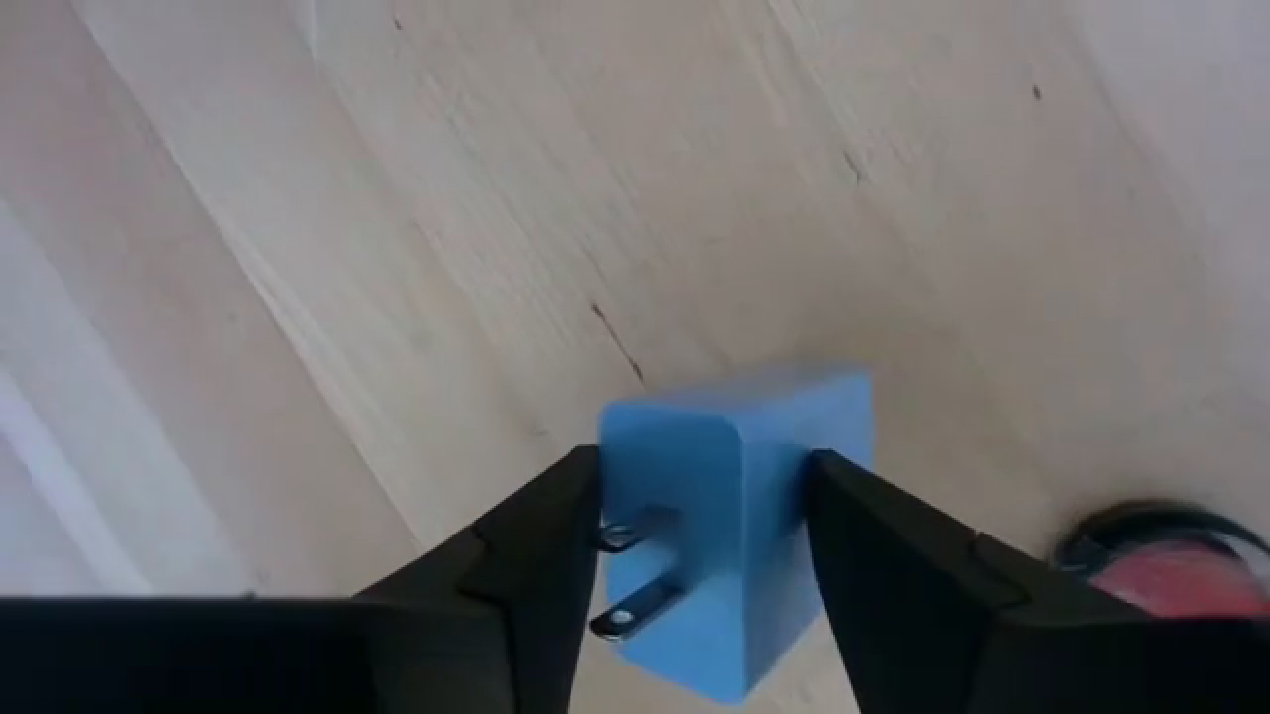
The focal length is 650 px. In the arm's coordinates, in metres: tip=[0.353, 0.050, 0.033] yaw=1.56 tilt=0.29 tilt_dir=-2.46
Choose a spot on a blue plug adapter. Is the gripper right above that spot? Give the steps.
Blue plug adapter: at (735, 520)
Going straight down, the gripper lands at: (700, 475)
Gap right in the image: about 0.006 m
Gap up in the image: about -0.002 m
Image right, in the arm's axes = (cos(yaw), sin(yaw)) = (cos(1.56), sin(1.56)) = (0.011, 1.000)
Image up, in the arm's axes = (-sin(yaw), cos(yaw)) = (-1.000, 0.011)
Move = gap right * image right + gap up * image up = 0.006 * (0.011, 1.000) + (-0.002) * (-1.000, 0.011) = (0.002, 0.006) m
Target = tip + move = (0.353, 0.050) + (0.002, 0.006) = (0.355, 0.056) m
Distance to move = sqrt(0.002^2 + 0.006^2) = 0.006 m
Lined up (within 0.02 m)? 0.006 < 0.02, so yes
